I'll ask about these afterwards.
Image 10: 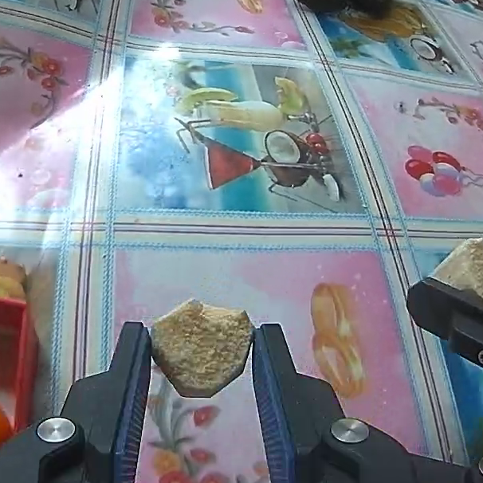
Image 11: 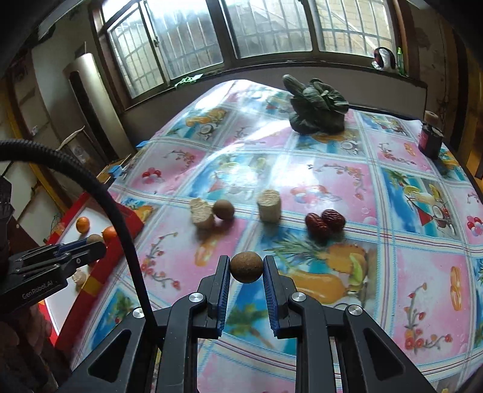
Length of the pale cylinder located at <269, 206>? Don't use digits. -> Four centimetres.
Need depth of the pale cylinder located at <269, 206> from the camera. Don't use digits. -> Nineteen centimetres.
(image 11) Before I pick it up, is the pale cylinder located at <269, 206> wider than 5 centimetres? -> No.
